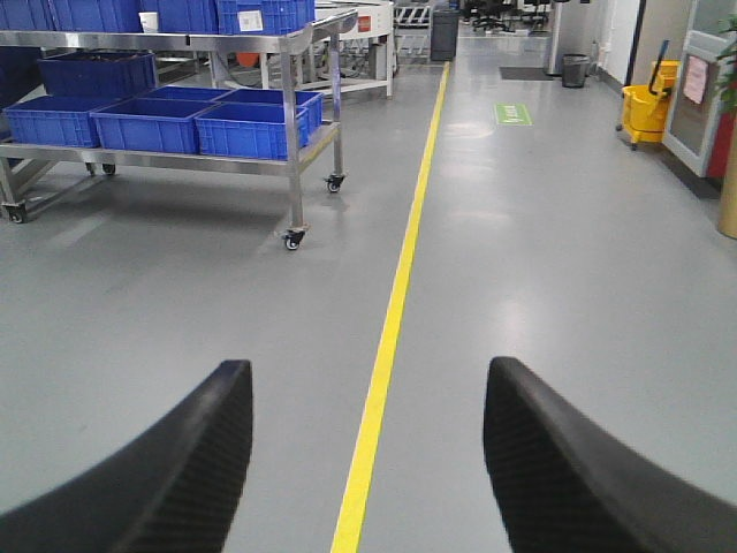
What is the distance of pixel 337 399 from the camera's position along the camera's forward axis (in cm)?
147.4

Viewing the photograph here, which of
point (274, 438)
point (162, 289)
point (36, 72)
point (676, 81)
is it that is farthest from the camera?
point (676, 81)

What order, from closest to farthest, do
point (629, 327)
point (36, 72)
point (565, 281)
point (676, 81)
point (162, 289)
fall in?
point (629, 327) → point (565, 281) → point (162, 289) → point (36, 72) → point (676, 81)

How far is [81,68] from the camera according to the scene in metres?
2.871

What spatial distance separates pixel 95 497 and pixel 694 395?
1.957 metres

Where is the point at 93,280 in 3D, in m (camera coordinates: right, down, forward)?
(-1.131, 0.092, 2.359)

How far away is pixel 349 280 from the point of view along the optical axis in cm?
204.5

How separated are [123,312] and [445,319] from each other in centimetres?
120.5

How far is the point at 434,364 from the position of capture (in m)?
1.594

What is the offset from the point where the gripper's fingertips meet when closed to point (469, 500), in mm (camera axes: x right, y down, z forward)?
(207, 468, 1056)

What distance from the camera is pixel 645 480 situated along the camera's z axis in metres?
0.075

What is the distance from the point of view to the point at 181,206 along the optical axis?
305.8cm

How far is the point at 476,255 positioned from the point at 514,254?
15.0cm

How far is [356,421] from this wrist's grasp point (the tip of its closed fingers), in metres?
1.334

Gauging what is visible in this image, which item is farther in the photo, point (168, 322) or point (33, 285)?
point (33, 285)

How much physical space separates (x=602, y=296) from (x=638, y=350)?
0.302 m

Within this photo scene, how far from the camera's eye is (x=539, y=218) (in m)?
2.544

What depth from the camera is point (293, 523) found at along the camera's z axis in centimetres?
113.0

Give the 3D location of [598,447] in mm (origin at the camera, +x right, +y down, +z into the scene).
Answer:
(34, 28, 85)

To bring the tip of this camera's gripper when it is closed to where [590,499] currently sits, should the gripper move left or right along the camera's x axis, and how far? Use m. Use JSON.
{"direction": "right", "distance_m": 0.028}

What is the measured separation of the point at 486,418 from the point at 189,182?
3.458 metres

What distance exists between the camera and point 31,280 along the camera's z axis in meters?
2.354

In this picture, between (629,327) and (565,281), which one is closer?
(629,327)

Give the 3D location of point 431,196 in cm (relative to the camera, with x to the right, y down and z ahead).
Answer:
(31.5, -31.1, 285.1)

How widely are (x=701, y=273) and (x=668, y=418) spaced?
1227 millimetres

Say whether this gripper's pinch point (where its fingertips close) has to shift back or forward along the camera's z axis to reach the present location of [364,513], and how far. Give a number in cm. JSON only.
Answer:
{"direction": "forward", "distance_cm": 103.4}

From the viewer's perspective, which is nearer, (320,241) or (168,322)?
(168,322)
